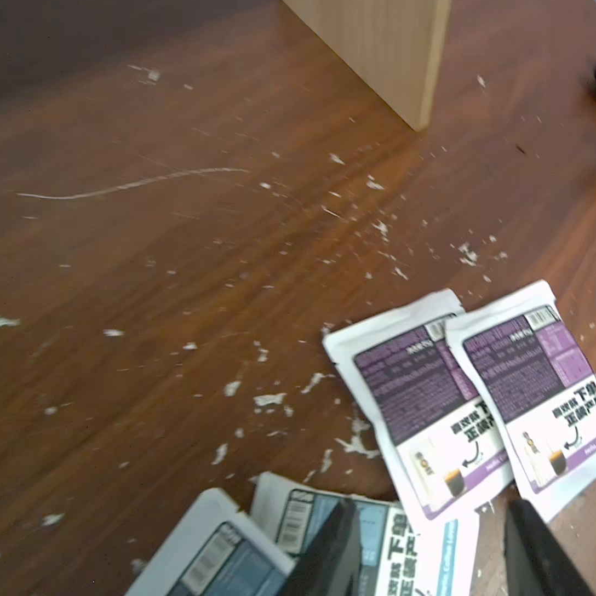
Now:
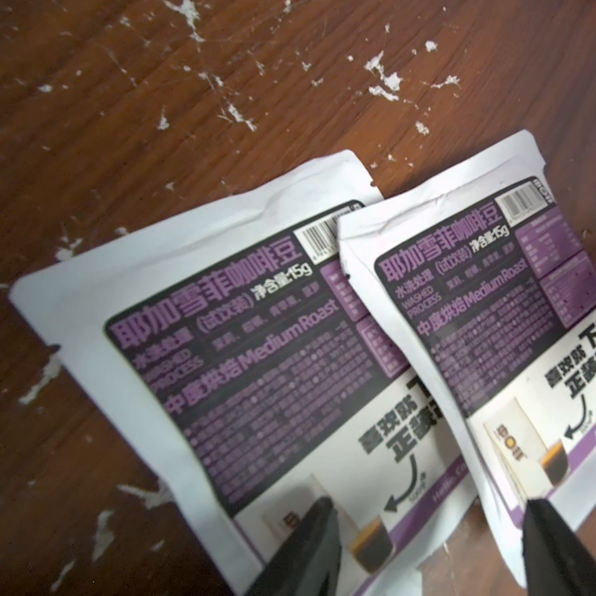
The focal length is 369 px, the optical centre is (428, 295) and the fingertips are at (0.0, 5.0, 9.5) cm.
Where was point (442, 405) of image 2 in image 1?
[495, 417]
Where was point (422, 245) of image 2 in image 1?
[485, 335]
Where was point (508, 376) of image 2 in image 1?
[529, 406]
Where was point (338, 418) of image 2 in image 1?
[441, 414]
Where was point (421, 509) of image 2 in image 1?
[481, 471]
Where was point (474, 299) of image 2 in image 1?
[511, 364]
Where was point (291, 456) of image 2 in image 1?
[420, 426]
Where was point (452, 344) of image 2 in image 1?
[499, 385]
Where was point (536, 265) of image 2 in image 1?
[547, 351]
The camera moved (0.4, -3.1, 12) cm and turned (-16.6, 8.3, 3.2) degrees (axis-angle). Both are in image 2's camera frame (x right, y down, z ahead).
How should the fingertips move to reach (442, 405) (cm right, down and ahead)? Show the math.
In image 1: (495, 417)
Lens distortion: small, but non-square pixels can throw off triangulation
Depth ≈ 11.3 cm
Right of the camera ≈ 0.4 cm
Down from the camera ≈ 3.1 cm
From the fingertips = (right, down, depth) − fingertips = (0.4, 3.1, 11.3) − (0.0, 5.0, 9.5) = (0.4, -1.9, 1.8) cm
Between the fingers? no
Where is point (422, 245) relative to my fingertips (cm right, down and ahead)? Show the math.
In image 1: (485, 335)
Lens distortion: small, but non-square pixels can throw off triangulation
Depth ≈ 12.5 cm
Right of the camera = (x − centre x) × depth ÷ focal length = (422 − 428) × 12.5 ÷ 369 = -0.2 cm
Down from the camera = (y − centre y) × depth ÷ focal length = (245 − 295) × 12.5 ÷ 369 = -1.7 cm
From the fingertips = (right, down, depth) − fingertips = (-0.2, -1.7, 12.5) − (0.0, 5.0, 9.5) = (-0.2, -6.7, 3.0) cm
Between the fingers? no
